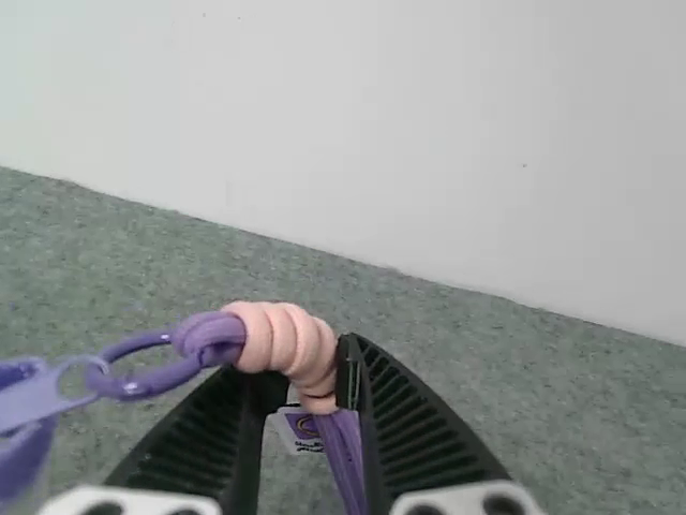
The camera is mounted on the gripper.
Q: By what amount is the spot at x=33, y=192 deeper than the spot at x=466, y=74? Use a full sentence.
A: How much farther the spot at x=33, y=192 is than the spot at x=466, y=74 from the camera: 7.4 centimeters.
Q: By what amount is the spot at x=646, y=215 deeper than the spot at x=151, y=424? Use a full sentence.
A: How much farther the spot at x=646, y=215 is than the spot at x=151, y=424 from the camera: 10.8 centimeters.
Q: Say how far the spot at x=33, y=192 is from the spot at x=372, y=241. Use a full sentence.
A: Between the spot at x=33, y=192 and the spot at x=372, y=241, the distance is 30.1 centimeters.
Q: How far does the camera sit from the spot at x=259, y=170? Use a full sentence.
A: The spot at x=259, y=170 lies at roughly 41.0 centimeters from the camera.
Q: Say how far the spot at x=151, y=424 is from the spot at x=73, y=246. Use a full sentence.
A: The actual distance between the spot at x=151, y=424 and the spot at x=73, y=246 is close to 17.7 centimeters.
